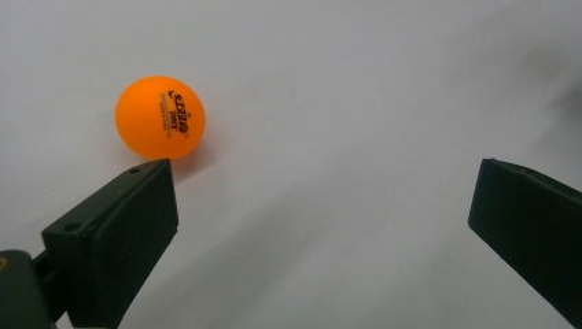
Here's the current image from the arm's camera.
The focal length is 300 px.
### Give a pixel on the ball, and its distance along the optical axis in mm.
column 161, row 118, 126 mm

